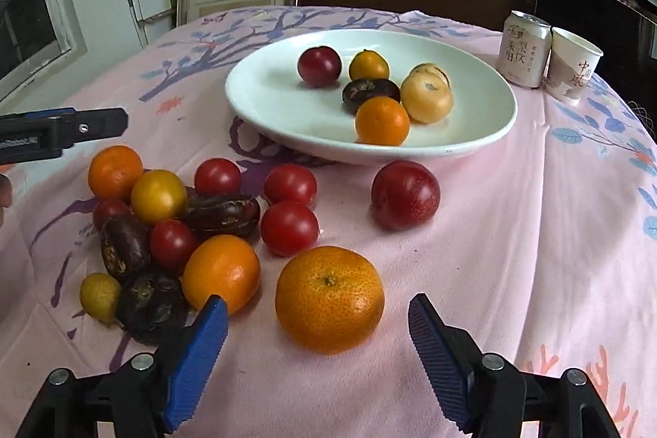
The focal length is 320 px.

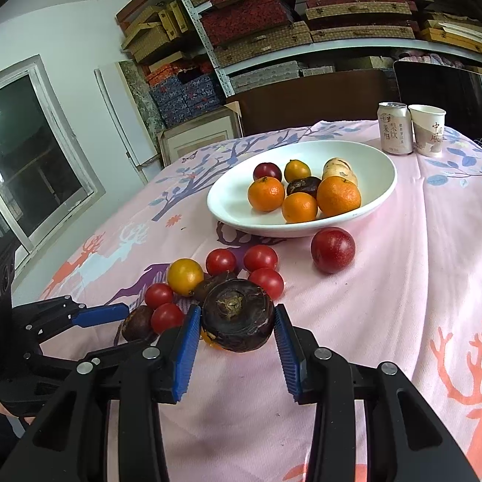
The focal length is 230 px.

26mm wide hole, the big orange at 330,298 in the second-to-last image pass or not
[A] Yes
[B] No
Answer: [B]
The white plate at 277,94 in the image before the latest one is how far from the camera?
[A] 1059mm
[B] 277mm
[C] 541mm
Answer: [B]
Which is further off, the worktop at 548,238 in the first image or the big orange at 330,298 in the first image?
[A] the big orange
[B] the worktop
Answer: [B]
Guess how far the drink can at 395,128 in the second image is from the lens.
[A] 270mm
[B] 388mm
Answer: [A]
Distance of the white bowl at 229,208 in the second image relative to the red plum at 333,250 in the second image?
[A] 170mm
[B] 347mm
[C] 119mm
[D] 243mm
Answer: [A]
